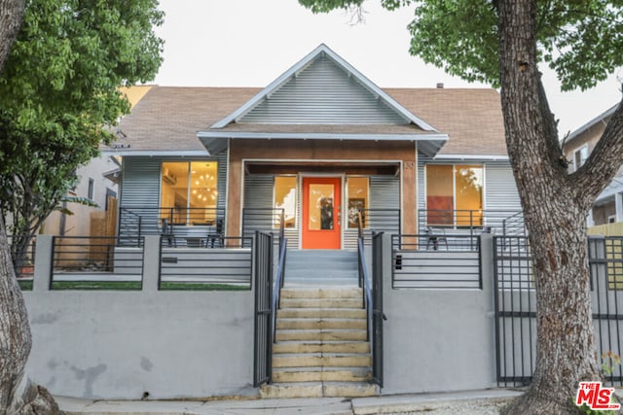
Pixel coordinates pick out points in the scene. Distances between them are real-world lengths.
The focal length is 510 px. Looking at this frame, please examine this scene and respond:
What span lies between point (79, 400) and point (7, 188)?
752cm

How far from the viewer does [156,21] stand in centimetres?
1051

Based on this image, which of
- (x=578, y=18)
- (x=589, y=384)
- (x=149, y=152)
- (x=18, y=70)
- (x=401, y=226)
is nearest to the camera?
(x=589, y=384)

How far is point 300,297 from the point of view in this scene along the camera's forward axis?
983 cm

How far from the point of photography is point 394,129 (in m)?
13.5

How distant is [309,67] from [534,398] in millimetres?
11239

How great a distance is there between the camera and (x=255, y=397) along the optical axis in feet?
25.4

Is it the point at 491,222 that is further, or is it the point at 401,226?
the point at 491,222

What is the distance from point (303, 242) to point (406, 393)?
309 inches

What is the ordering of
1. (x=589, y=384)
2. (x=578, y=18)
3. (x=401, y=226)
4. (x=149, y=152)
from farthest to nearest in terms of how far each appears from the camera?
(x=149, y=152) > (x=401, y=226) > (x=578, y=18) > (x=589, y=384)

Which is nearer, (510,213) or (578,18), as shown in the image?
(578,18)

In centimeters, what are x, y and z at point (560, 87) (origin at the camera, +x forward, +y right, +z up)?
(1020, 495, 238)

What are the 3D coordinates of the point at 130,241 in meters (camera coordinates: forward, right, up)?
(15.18, -5.35, -1.01)

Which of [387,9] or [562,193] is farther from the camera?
[387,9]

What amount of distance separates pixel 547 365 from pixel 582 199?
1964 millimetres

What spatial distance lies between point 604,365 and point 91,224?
20.5m

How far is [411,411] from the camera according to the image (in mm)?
6996

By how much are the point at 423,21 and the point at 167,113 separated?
35.0 feet

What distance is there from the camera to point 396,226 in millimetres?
14750

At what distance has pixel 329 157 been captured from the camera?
1341 cm

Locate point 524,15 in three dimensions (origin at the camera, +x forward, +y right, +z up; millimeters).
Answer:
(6371, 2643, 2395)

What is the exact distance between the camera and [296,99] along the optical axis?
1460 cm

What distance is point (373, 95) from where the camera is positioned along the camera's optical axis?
47.3ft
